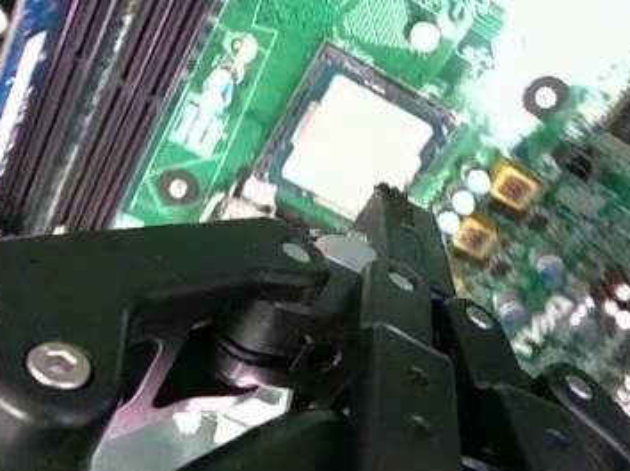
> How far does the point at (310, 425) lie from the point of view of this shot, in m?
Approximately 0.086 meters.
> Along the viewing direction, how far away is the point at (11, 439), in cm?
The depth is 6.9 centimeters.
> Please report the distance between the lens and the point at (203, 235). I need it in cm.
Maybe 10.9 centimeters.
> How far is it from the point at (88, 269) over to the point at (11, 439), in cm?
Roughly 2.7 centimeters.
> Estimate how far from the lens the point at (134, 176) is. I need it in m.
Depth: 0.206 meters.
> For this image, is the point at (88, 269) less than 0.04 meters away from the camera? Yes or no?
no
